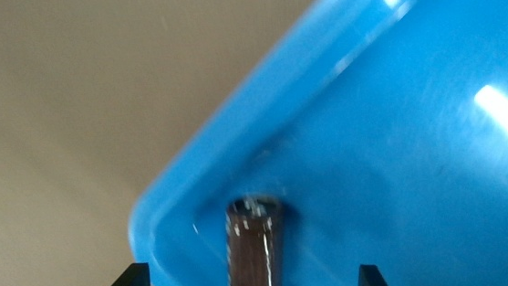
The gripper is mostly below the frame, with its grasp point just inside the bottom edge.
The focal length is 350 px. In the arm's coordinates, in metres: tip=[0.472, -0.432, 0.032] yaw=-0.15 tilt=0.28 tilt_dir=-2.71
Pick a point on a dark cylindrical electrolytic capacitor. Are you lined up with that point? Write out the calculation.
Dark cylindrical electrolytic capacitor: at (253, 260)
Spot straight below the gripper: (255, 282)
Error right in the picture ≈ 0.000 m
Error up in the picture ≈ 0.011 m
Picture right, in the arm's axes = (cos(yaw), sin(yaw)) = (cos(-0.15), sin(-0.15)) = (0.989, -0.149)
Picture up, in the arm's axes = (-sin(yaw), cos(yaw)) = (0.149, 0.989)
Move = error right × picture right + error up × picture up = 0.000 × (0.989, -0.149) + 0.011 × (0.149, 0.989) = (0.002, 0.011) m
Target = tip + move = (0.472, -0.432) + (0.002, 0.011) = (0.474, -0.421) m
Length of the move = √(0.002² + 0.011²) = 0.011 m
Lined up (within 0.02 m)? 0.011 < 0.02, so yes
